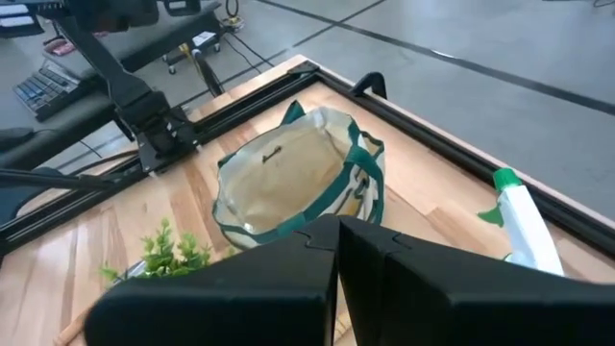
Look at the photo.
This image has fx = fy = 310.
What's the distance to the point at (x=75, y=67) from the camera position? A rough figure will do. Looks like 0.89 m.
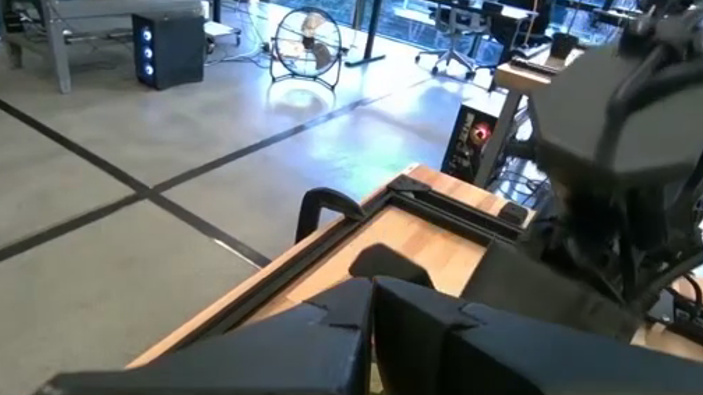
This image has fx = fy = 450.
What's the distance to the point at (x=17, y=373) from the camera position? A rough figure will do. Looks like 1.28 m.
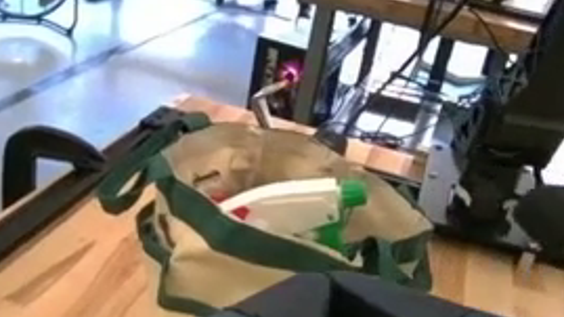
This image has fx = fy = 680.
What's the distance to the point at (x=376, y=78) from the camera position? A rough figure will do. Looks like 3.26 m.
